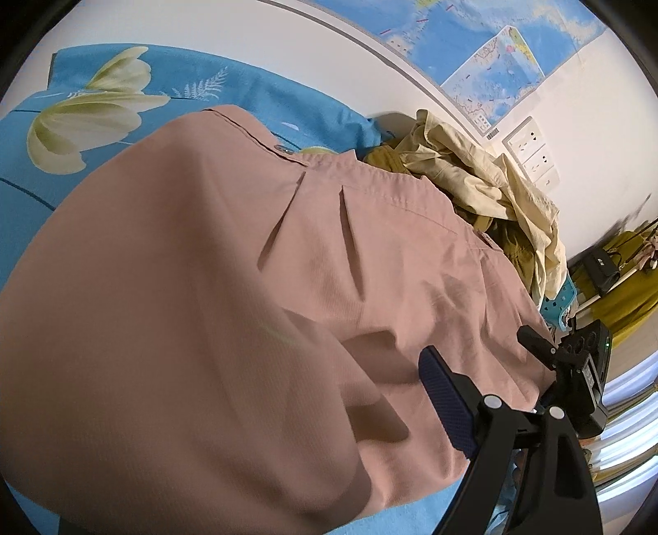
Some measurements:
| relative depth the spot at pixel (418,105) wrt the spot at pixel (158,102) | 0.122 m. |
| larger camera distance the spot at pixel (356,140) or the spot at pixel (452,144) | The spot at pixel (356,140). |
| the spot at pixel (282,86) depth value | 0.237 m. |
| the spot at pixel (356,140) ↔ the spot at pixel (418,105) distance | 0.112 m. |
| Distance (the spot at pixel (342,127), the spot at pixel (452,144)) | 0.146 m. |
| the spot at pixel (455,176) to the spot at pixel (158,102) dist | 0.357 m. |
